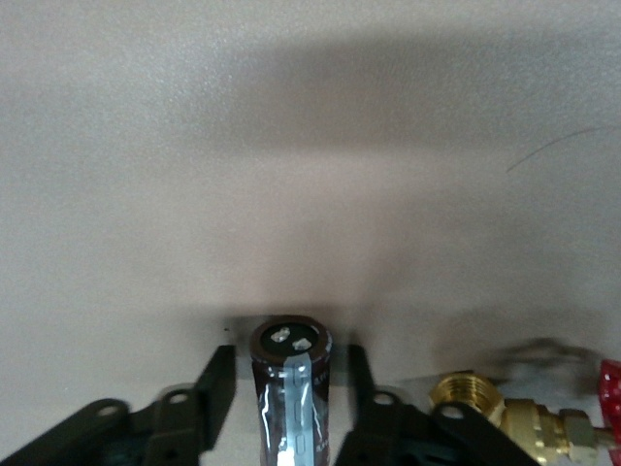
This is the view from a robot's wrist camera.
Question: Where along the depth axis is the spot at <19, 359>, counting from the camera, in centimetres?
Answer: Around 17.0 centimetres.

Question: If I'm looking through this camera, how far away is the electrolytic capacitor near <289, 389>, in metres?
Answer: Around 0.128 metres.

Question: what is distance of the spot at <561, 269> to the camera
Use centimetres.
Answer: Around 13.5 centimetres.

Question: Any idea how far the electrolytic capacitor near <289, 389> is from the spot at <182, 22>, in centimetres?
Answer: Around 12.4 centimetres.

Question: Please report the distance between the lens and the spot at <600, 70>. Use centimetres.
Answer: Around 11.2 centimetres.

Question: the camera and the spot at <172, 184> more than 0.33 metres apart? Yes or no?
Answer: No.

